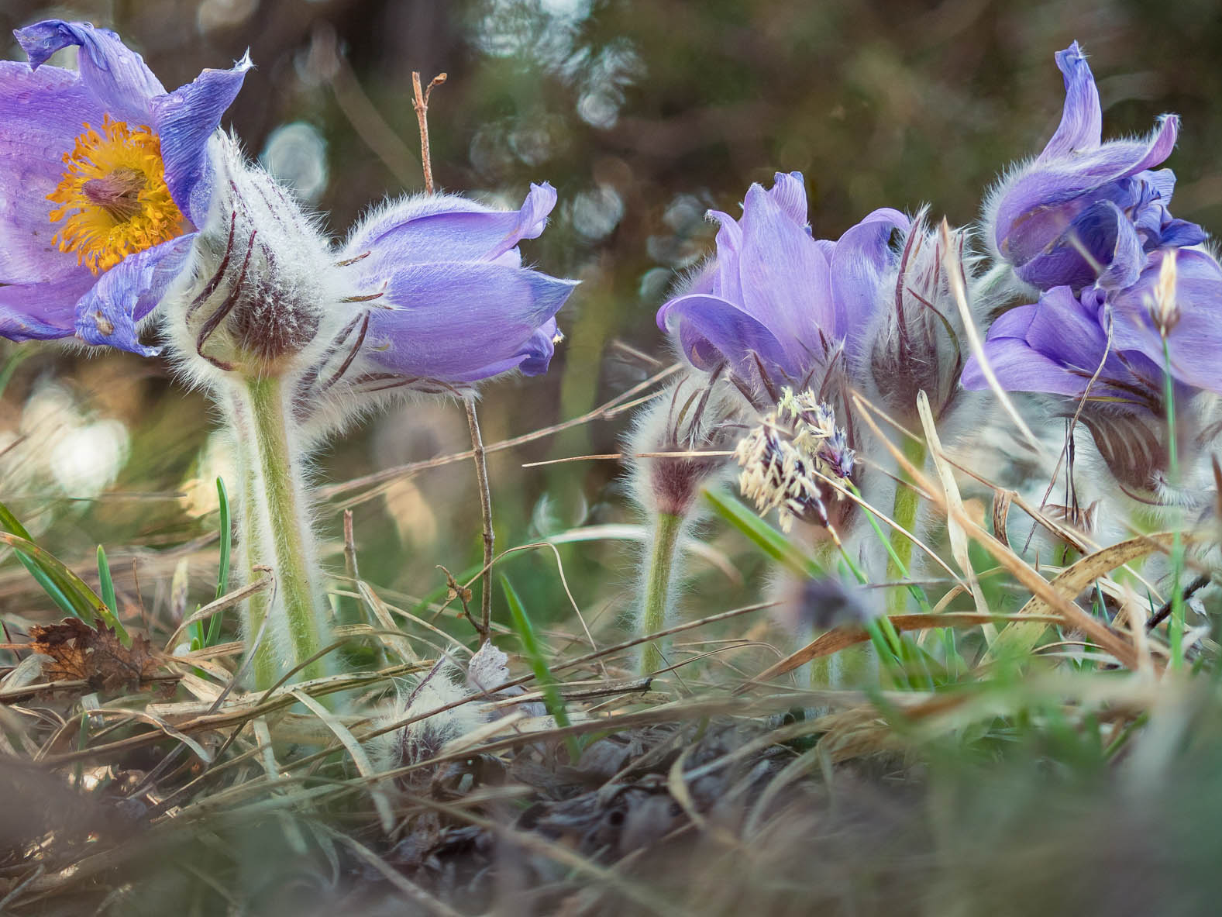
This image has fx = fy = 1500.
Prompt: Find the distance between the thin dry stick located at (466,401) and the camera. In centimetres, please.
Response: 26.2 cm.

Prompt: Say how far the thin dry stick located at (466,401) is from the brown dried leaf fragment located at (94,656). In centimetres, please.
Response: 7.5 cm.

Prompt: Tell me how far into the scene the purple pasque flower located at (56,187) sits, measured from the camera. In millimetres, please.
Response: 257 mm.

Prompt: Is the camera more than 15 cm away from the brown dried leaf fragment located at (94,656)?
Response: Yep.

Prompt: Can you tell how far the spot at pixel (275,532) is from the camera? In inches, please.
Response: 9.4 in.

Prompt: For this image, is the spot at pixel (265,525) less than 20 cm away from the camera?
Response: Nope.

